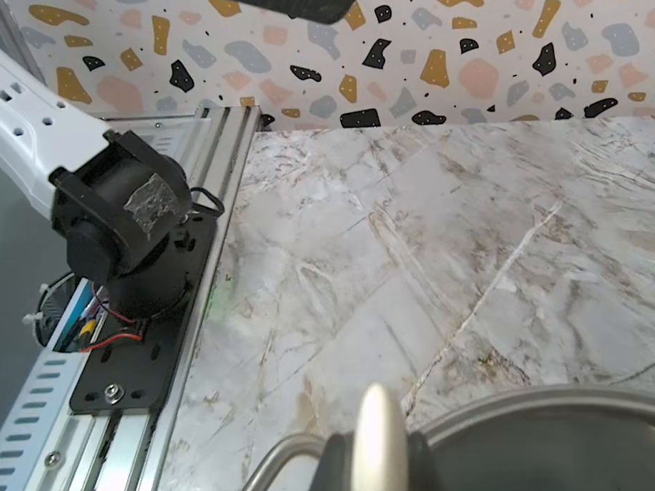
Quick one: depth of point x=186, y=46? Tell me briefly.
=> Around 0.624 m.
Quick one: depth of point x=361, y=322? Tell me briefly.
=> Around 0.426 m.
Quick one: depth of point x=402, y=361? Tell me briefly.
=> Around 0.399 m.
